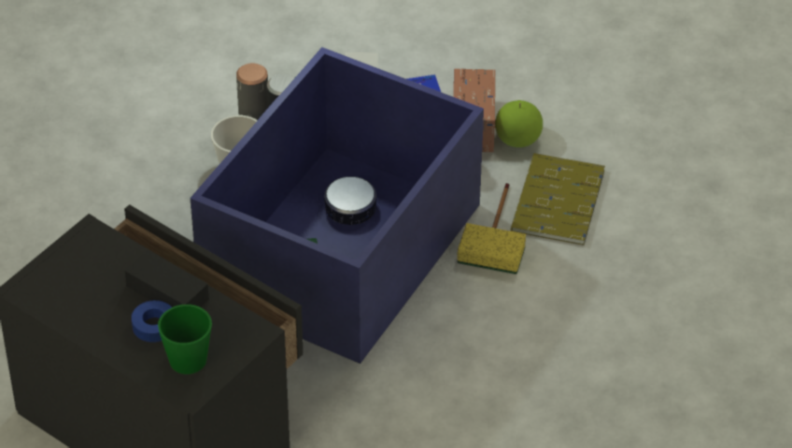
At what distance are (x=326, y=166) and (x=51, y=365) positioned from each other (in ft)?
2.404

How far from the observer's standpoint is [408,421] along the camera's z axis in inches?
144.19

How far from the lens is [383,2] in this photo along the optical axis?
434.2cm

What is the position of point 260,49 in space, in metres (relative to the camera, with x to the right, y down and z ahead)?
(-0.241, -0.311, 4.252)

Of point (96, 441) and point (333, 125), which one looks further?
point (333, 125)

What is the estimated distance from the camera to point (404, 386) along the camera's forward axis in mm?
3710

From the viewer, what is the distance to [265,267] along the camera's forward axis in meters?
3.702

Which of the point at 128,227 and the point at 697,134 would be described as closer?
the point at 128,227

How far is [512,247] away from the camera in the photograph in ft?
12.704

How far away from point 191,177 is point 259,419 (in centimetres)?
66.2

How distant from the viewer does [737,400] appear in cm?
369.3

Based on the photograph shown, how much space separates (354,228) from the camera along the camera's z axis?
3943mm

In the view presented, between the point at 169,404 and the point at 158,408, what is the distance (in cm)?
3.4

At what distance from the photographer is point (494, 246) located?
152.50 inches

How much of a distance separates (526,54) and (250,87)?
1.762 feet

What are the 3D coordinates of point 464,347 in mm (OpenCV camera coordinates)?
(108, 194, 3766)

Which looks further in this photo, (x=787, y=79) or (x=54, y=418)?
(x=787, y=79)
